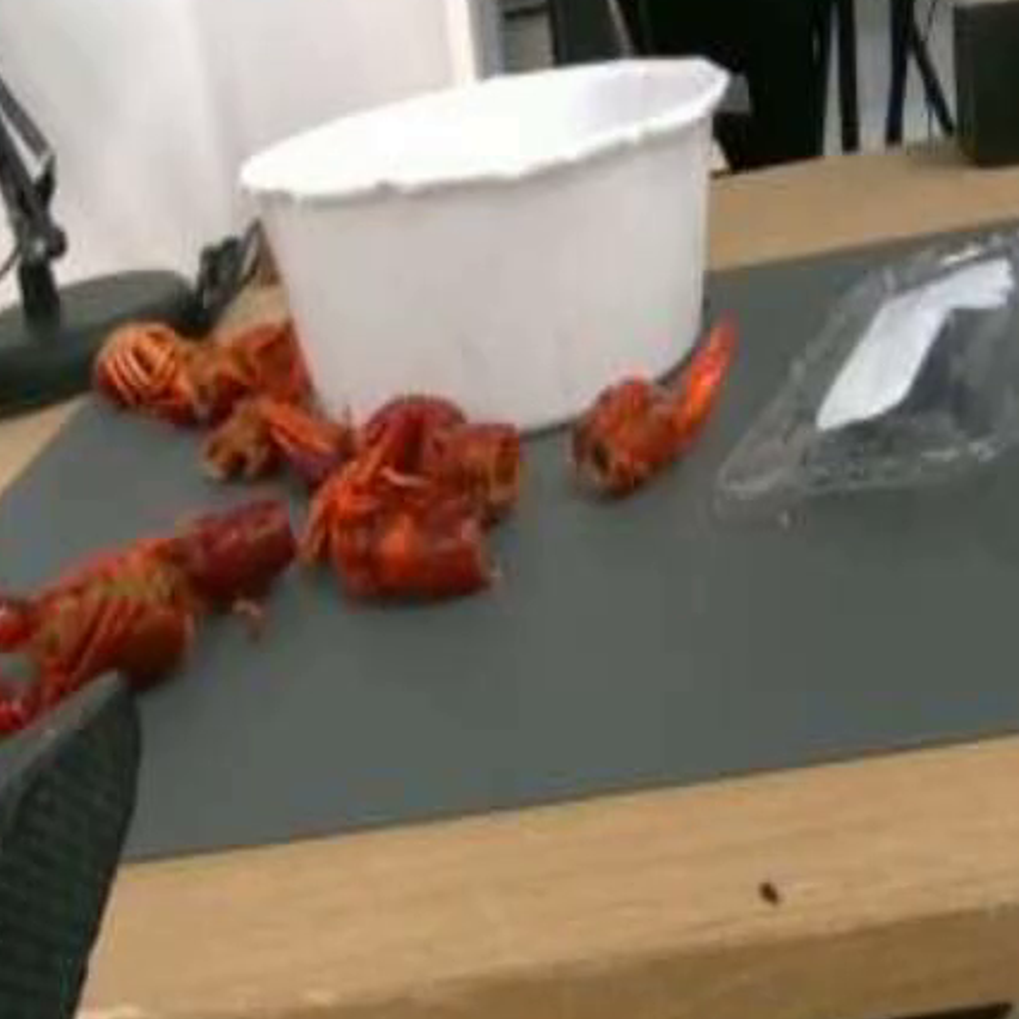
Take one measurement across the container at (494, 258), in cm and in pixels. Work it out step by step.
Real size ≈ 17.9 cm
Edge pixels: (290, 304), (703, 212)
Apparent size = √((703 - 290)² + (304 - 212)²) = 423 px
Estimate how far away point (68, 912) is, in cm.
10.2
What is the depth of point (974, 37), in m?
0.717
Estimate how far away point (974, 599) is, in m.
0.336
